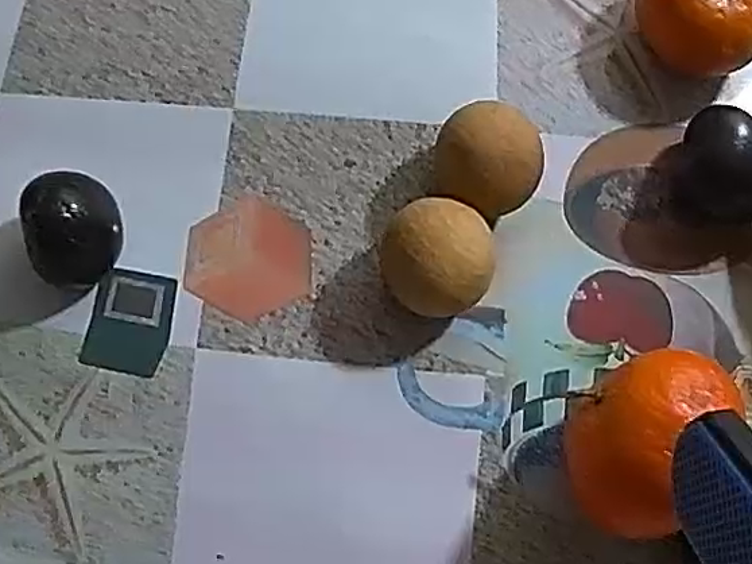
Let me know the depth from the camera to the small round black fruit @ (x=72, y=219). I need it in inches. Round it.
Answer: 7 inches
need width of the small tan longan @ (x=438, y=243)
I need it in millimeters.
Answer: 24 millimeters
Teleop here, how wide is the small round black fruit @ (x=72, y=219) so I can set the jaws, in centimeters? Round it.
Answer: 2 centimeters
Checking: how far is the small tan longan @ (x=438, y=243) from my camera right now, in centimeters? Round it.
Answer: 17 centimeters
